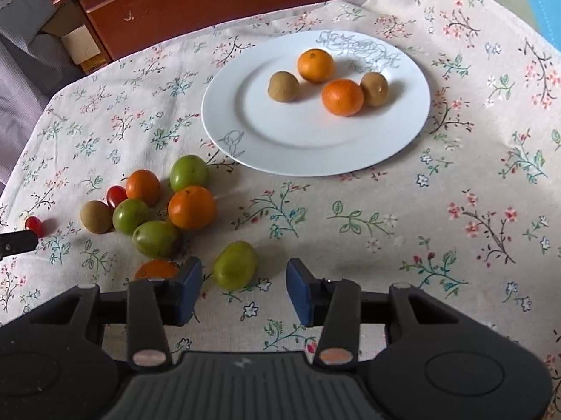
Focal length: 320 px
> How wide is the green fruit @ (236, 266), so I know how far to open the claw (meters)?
Something like 0.02 m.
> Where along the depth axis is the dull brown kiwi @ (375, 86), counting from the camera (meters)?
Close to 0.23 m.
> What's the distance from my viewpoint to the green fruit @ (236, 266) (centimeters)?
It's about 18 cm away.
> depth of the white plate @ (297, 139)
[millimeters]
246 mm, roughly.
